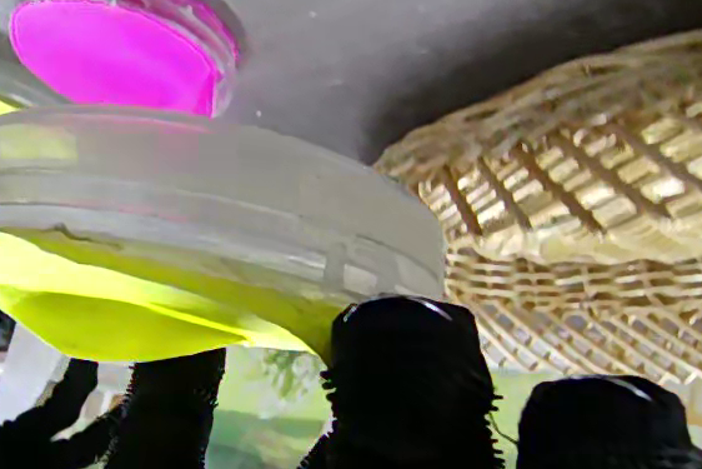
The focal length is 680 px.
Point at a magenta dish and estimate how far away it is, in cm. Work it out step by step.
Pixel: (121, 41)
Endpoints: (11, 21), (236, 51)
Span in the image = √((236 - 11)² + (51 - 21)²) = 227 px
True span ≈ 8.7 cm
Distance from the camera = focal length · true span / span in the image = 680 · 8.7 / 227 = 26.1 cm
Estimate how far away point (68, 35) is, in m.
0.260
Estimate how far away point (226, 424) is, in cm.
87.0
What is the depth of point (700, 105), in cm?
18.5
